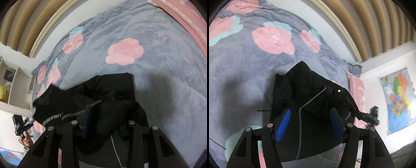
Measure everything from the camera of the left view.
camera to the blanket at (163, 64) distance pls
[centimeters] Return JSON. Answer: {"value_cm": 20}
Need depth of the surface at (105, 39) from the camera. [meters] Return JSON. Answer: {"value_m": 0.37}
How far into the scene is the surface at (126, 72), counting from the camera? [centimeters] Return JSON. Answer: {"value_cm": 26}
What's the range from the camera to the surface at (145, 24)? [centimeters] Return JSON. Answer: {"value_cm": 26}
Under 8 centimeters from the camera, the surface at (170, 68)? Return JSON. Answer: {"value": false}
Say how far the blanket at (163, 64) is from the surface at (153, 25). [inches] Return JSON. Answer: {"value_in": 8}
